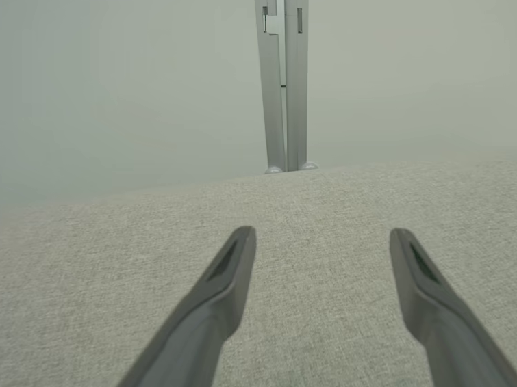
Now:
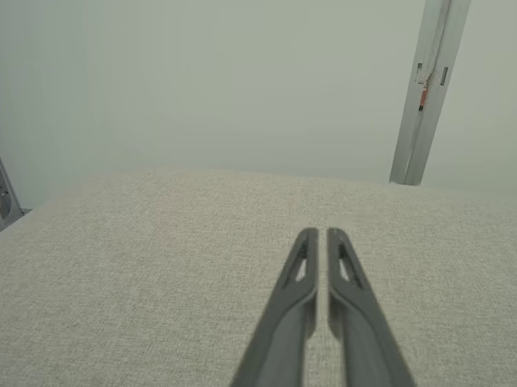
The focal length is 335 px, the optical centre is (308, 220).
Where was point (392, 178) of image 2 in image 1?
[271, 162]
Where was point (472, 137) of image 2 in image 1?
[351, 94]
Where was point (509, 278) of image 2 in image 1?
hidden
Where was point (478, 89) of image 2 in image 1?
[345, 34]
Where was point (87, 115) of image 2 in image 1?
out of view
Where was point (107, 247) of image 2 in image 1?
out of view
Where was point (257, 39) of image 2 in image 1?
[21, 3]
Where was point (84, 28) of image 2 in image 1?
out of view
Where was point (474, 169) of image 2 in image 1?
[363, 133]
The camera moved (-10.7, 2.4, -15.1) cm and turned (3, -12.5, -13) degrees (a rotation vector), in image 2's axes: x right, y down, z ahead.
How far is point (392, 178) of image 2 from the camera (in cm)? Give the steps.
Same point in image 1: (271, 162)
Lens distortion: small
With the camera's turn undone = (271, 162) rotated by (-3, 12.5, 13) degrees = (356, 181)
Disparity in x = 356 − 392 = -36 px
Pixels from centre = 356 − 308 = 48 px
Depth = (focal length × move right − pixels from centre × move ahead) ÷ disparity = (335 × (-10.7) − 48 × (-15.1)) ÷ (-36) = (-3584.5 − (-724.8)) ÷ (-36) = -2859.7 ÷ (-36) = 79.4 cm
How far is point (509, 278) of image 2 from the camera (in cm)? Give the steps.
Same point in image 1: hidden, so can't triangulate
Estimated depth ≈ 29.9 cm
